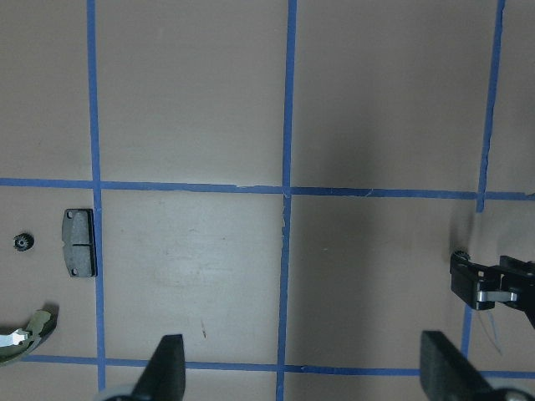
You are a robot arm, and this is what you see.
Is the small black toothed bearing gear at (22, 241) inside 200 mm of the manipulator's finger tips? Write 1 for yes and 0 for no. 0
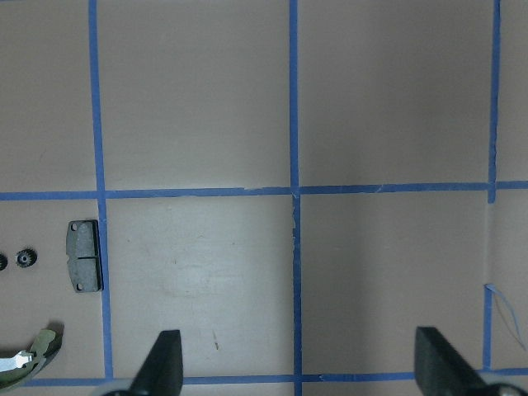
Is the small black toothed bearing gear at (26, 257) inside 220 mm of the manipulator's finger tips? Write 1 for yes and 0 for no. 0
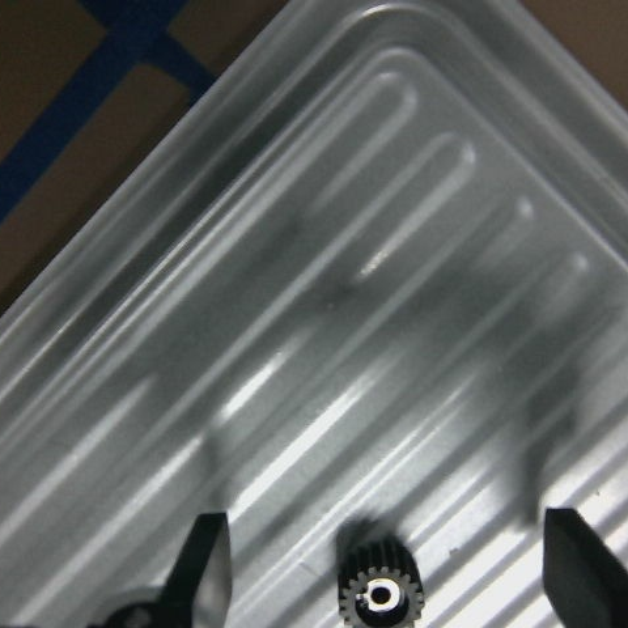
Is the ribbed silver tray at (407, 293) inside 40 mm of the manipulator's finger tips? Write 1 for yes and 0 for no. 0
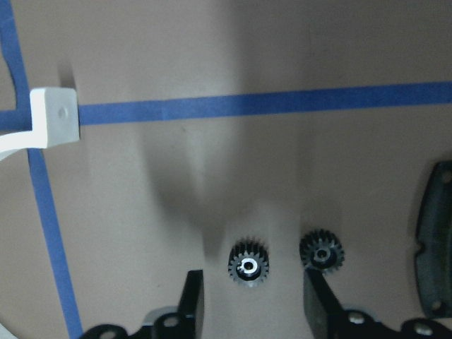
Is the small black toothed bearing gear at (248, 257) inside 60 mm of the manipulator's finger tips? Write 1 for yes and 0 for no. 1
